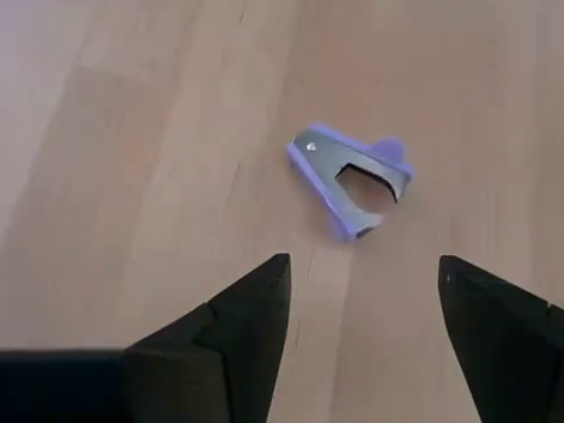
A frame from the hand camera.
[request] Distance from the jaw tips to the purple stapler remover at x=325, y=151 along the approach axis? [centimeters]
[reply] 7.7 centimeters
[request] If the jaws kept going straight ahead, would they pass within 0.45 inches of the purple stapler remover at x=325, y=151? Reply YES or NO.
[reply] NO
